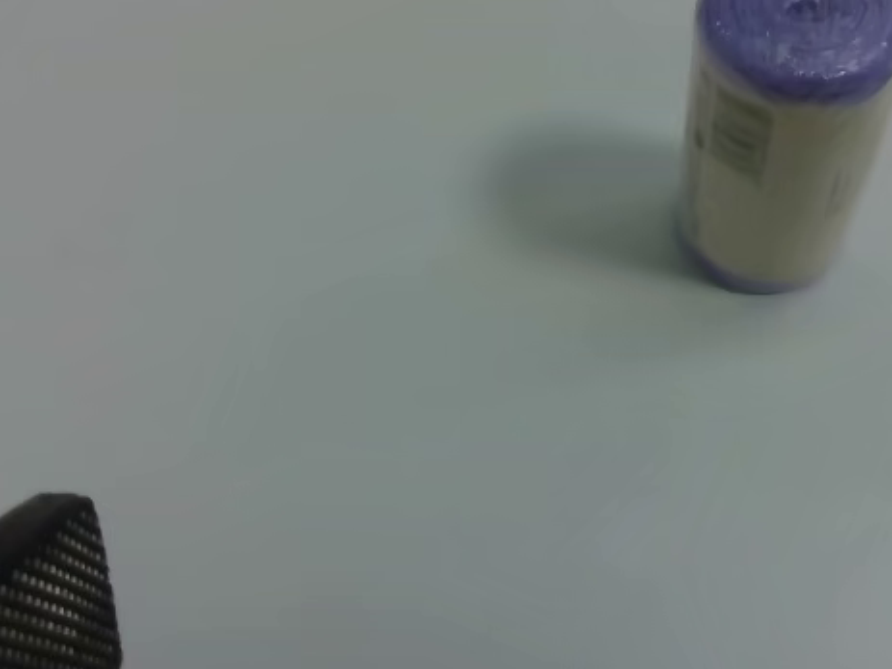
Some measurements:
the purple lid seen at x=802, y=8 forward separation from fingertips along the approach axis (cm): 25
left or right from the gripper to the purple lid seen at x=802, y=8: right
